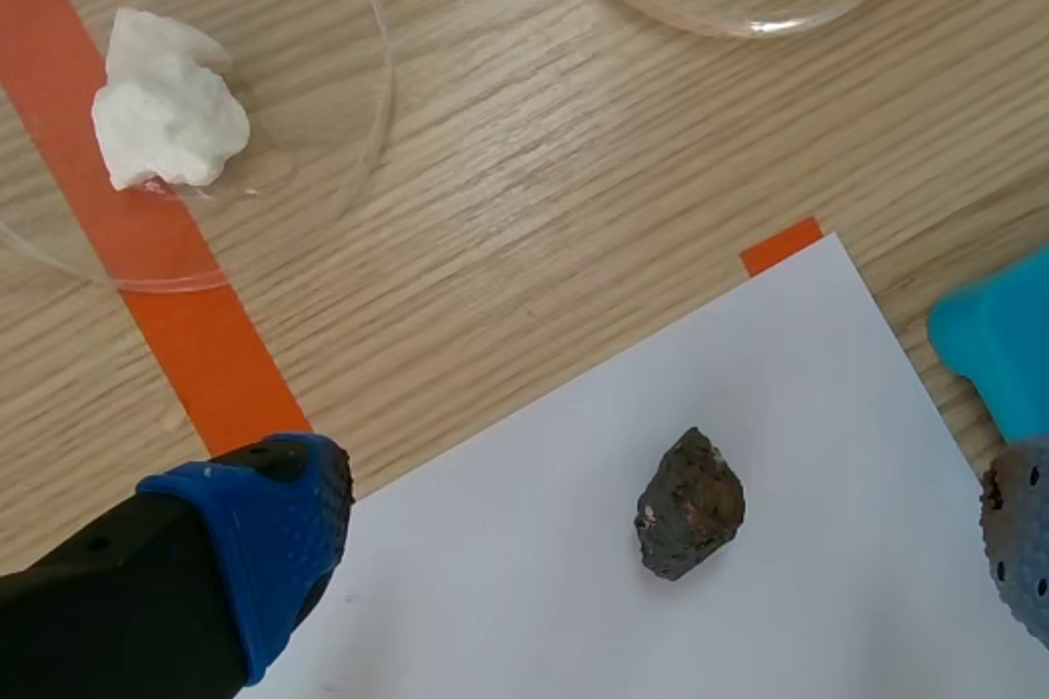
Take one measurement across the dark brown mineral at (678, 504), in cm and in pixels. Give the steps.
Physical span ~ 1.8 cm
Opposite edges: (652, 477), (721, 547)
Apparent span = sqrt((721 - 652)**2 + (547 - 477)**2) = 98 px
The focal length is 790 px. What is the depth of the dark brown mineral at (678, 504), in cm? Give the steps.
Depth = focal length * physical span / apparent span = 790 * 1.8 / 98 = 14.5 cm
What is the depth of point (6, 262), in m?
0.156
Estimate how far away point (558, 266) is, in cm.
16.7
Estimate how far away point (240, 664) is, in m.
0.091
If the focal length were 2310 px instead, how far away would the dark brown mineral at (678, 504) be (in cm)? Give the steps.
Depth = focal length * physical span / apparent span = 2310 * 1.8 / 98 = 42.4 cm
